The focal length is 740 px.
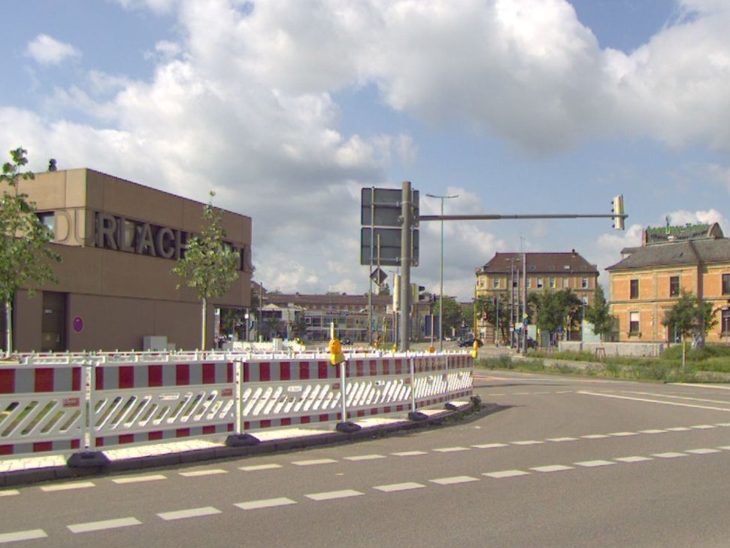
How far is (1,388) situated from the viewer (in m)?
7.39

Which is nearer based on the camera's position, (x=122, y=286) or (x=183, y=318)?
(x=122, y=286)

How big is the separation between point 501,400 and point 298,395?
4.65 m

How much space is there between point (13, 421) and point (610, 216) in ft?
67.6

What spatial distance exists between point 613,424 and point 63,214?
23.0 m

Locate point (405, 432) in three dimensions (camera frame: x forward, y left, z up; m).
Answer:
(11.14, -0.61, -2.30)

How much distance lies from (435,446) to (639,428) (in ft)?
13.0

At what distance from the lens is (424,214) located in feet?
77.8

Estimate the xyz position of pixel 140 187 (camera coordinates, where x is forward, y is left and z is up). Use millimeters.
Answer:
(31440, 9636, 3542)

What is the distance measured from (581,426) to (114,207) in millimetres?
23050

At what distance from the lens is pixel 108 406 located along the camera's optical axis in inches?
594

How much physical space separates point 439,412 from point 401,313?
9.49 m

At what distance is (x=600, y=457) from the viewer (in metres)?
8.63

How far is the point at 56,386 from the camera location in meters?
7.75

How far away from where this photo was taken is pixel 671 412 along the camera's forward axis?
552 inches

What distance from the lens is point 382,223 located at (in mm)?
23631

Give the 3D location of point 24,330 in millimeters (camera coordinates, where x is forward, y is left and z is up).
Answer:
(25039, 11852, -1881)

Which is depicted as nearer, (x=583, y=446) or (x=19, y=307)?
(x=583, y=446)

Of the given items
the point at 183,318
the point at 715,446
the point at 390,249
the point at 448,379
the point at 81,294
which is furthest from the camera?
the point at 183,318

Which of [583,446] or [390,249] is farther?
[390,249]

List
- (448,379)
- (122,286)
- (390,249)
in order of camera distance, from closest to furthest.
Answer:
(448,379), (390,249), (122,286)

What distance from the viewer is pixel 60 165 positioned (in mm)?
28387

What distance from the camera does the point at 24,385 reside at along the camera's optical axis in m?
7.52
